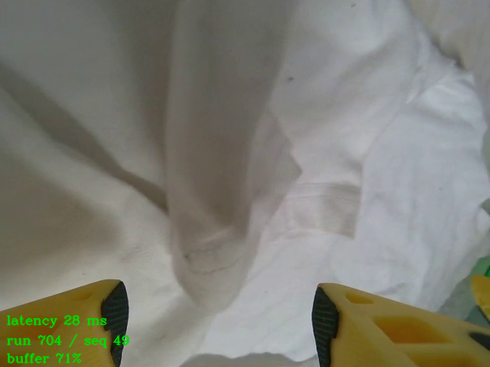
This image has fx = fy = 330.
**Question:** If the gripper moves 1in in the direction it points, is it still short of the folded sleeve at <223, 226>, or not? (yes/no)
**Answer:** yes

